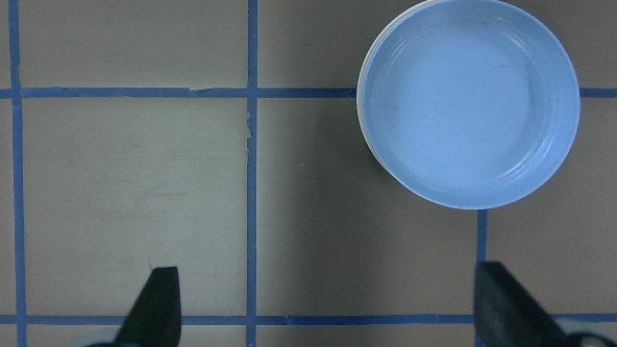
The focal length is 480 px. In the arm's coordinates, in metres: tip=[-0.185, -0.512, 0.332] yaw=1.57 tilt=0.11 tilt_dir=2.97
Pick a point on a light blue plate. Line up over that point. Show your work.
Light blue plate: at (469, 92)
Spot straight below the gripper: (295, 155)
Error right in the image ≈ 0.179 m
Error up in the image ≈ 0.062 m
Image right, in the arm's axes = (cos(yaw), sin(yaw)) = (cos(1.57), sin(1.57)) = (0.001, 1.000)
Image up, in the arm's axes = (-sin(yaw), cos(yaw)) = (-1.000, 0.001)
Move = error right × image right + error up × image up = 0.179 × (0.001, 1.000) + 0.062 × (-1.000, 0.001) = (-0.062, 0.179) m
Goal = tip + move = (-0.185, -0.512) + (-0.062, 0.179) = (-0.247, -0.333) m
Distance to move = √((-0.062)² + 0.179²) = 0.189 m
Lined up before moving (within 0.02 m)? 0.189 ≥ 0.02, so no
